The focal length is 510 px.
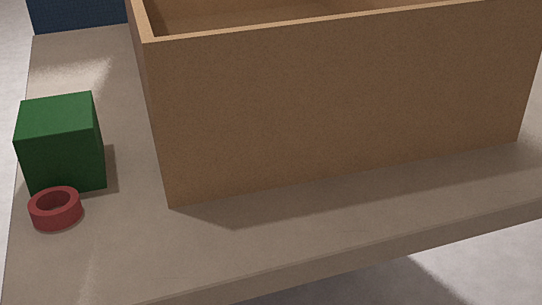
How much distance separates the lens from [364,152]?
54.2 centimetres

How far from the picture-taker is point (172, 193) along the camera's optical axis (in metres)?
0.496

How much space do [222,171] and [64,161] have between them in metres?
0.158

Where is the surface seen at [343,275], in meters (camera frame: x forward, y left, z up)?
(1.557, -0.217, -0.372)

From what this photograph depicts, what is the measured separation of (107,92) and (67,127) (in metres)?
0.245

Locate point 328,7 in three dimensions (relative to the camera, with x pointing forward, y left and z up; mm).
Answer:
(1030, -114, 288)

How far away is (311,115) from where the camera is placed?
0.498 meters

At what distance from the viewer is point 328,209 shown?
0.501 meters

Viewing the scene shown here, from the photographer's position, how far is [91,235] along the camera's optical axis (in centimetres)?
47.3

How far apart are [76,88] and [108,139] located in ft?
0.572

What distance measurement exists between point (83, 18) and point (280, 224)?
0.817 meters

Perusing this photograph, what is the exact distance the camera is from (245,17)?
100.0 cm

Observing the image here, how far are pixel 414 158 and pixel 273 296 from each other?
102.4 centimetres

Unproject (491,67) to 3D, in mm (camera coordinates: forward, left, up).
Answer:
(533, -225, 86)

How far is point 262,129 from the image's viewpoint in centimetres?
49.0

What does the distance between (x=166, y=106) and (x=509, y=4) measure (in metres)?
0.338

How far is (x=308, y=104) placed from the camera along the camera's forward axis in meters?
0.491

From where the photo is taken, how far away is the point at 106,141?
2.028 feet
